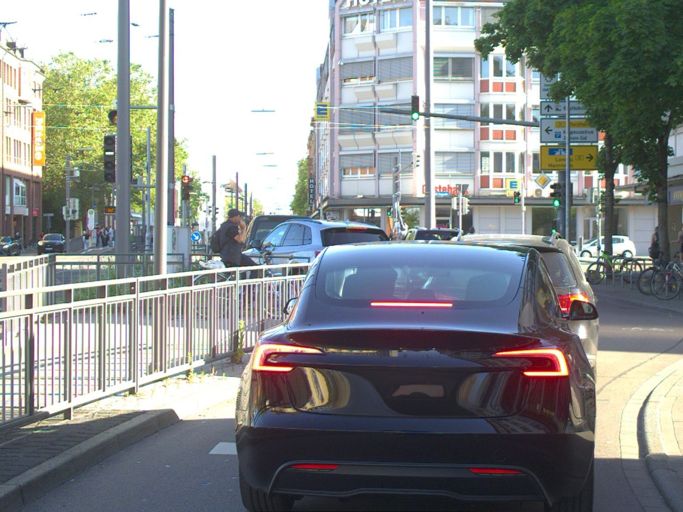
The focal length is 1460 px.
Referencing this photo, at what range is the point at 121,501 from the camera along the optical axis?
8222mm

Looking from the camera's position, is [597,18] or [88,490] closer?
[88,490]

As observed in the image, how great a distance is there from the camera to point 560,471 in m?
6.83

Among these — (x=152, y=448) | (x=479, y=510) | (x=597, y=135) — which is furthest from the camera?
(x=597, y=135)

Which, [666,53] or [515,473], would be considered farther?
[666,53]

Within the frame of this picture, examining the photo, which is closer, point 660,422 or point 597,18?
point 660,422

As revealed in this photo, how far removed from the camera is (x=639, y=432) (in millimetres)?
11165

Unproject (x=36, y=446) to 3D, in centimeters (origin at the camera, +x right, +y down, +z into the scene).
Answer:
(-193, 120, 929)

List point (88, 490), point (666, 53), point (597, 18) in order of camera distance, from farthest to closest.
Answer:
point (597, 18)
point (666, 53)
point (88, 490)

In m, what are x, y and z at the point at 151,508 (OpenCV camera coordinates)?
(-1.03, 1.36, 7.95)

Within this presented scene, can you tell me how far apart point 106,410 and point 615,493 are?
416 cm

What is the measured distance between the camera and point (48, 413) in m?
9.75

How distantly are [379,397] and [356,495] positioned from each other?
1.53 feet

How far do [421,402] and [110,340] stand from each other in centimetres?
461

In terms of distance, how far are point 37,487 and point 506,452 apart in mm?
2740

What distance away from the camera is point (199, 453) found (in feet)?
32.6

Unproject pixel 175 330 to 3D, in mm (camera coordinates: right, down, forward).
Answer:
(-1414, 629, 12458)

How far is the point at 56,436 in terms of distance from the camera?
9740 mm

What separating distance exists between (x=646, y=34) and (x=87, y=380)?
19156 millimetres

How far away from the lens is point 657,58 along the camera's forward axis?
27.7 metres

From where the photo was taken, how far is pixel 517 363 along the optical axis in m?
6.87

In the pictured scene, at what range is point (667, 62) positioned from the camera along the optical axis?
2781 cm

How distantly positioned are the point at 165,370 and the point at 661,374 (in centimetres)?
565
